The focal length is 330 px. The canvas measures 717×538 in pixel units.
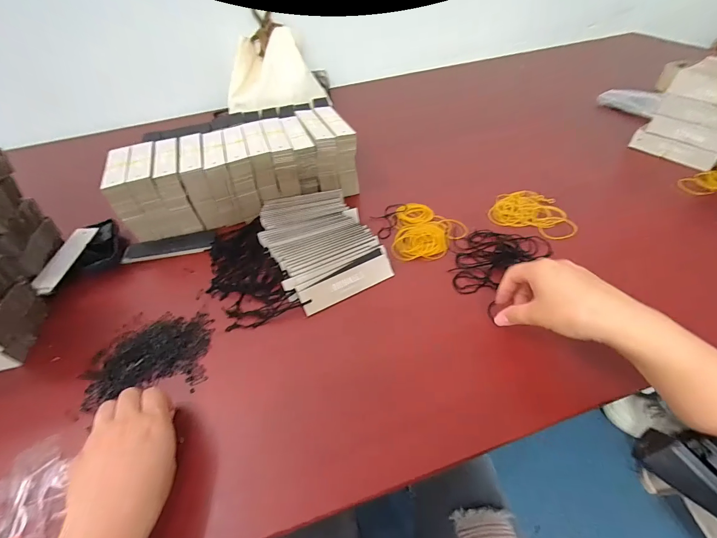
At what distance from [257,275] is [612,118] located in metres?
0.836

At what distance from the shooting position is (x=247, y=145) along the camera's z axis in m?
0.519

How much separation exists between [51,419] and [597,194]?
3.374 feet

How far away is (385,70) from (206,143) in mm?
1307

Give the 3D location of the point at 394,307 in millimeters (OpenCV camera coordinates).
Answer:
(47, 50, 430)

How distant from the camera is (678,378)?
0.237 metres

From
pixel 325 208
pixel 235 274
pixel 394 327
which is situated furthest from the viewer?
pixel 325 208

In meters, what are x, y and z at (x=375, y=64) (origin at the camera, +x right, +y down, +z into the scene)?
(0.079, -0.947, 1.552)

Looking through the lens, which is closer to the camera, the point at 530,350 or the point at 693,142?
the point at 530,350

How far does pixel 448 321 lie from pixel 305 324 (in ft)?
0.581

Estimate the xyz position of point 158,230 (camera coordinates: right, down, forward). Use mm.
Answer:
(-315, -61, 525)

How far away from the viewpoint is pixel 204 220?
536mm

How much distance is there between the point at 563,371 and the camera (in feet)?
1.133

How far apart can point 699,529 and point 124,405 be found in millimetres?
1234

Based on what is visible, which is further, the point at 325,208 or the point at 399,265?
the point at 325,208

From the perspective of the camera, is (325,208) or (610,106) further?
(610,106)

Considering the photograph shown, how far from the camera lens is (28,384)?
409 mm

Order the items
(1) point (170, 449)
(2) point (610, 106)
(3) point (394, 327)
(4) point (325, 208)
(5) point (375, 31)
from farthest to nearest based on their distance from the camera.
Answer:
(5) point (375, 31) → (2) point (610, 106) → (4) point (325, 208) → (3) point (394, 327) → (1) point (170, 449)

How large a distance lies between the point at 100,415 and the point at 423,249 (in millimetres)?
393

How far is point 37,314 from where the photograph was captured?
419 millimetres

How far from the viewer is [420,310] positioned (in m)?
0.426

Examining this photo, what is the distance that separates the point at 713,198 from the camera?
1.711 ft

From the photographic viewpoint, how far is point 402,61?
1569 millimetres
